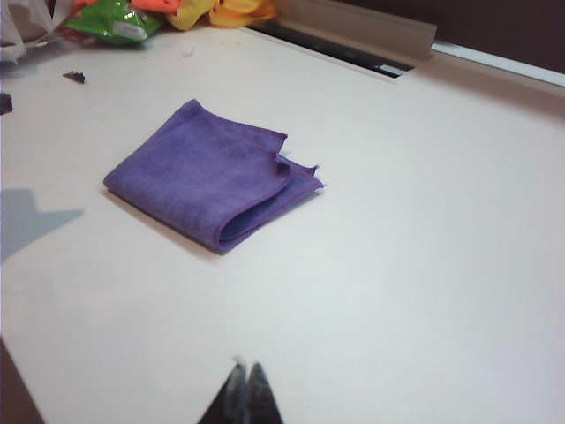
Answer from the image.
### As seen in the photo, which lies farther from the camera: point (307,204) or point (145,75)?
point (145,75)

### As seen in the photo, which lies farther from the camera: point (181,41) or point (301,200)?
point (181,41)

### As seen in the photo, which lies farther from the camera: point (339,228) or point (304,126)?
point (304,126)

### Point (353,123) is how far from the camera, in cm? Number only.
50.8

